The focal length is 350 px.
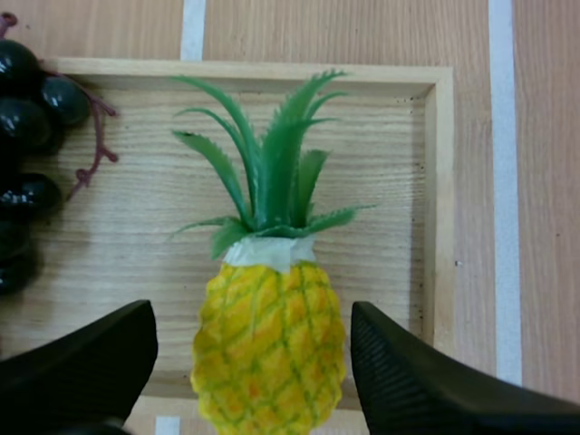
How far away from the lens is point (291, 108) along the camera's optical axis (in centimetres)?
10.6

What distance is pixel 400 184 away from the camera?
169mm

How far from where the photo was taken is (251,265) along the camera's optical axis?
0.387 ft

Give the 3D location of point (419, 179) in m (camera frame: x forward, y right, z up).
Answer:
(0.168, 0.060, 0.020)

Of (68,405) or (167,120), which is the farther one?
(167,120)

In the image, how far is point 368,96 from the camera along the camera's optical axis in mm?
172

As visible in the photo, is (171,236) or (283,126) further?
(171,236)

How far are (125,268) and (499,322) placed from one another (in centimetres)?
18.5

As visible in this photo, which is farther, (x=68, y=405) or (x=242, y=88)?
(x=242, y=88)

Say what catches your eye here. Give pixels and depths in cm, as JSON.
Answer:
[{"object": "pineapple", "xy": [270, 348], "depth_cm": 10.9}, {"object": "wooden tray", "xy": [443, 181], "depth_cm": 15.3}]

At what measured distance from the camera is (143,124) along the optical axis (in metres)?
0.177

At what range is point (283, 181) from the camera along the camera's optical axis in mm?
118

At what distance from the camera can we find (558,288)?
0.555ft

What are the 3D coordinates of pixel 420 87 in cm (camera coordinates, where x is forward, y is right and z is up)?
(16.1, 5.8, 6.1)

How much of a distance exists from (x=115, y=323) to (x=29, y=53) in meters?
0.133

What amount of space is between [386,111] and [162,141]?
0.112 meters

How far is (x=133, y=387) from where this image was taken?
10.1cm

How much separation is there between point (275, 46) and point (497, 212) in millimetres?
142
